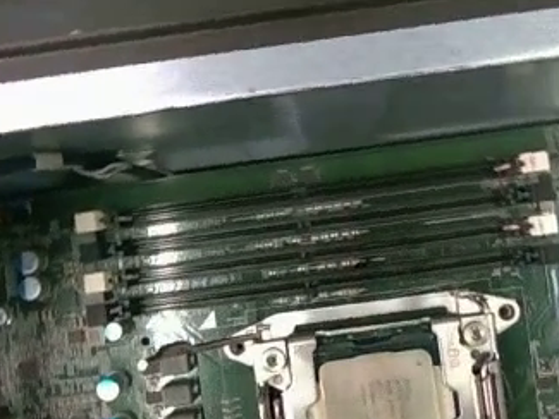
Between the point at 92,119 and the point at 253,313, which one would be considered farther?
the point at 253,313

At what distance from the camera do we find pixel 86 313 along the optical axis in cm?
24.4

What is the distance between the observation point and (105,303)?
226 mm

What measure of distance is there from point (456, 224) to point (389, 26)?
0.502 ft

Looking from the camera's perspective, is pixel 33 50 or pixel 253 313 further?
pixel 253 313

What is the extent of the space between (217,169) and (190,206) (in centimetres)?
1.6

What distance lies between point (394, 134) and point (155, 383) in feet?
0.390

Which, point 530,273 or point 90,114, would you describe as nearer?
point 90,114

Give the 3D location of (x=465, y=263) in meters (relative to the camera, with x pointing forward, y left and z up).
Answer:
(0.232, -0.064, -0.019)

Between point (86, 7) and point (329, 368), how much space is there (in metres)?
0.164

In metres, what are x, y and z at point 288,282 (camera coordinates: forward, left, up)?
(0.237, -0.003, -0.025)

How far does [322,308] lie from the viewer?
23.6 cm

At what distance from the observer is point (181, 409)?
23.7 centimetres

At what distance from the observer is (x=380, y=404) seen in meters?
0.227

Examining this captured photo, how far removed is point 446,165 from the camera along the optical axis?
0.233 meters

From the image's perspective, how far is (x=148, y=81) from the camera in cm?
9.2

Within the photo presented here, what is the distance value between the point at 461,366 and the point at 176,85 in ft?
0.553

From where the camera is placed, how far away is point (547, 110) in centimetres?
21.1

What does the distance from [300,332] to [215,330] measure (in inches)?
1.17

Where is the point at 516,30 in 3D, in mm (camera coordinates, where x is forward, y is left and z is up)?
(88, -31, 24)

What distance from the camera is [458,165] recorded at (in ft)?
0.764
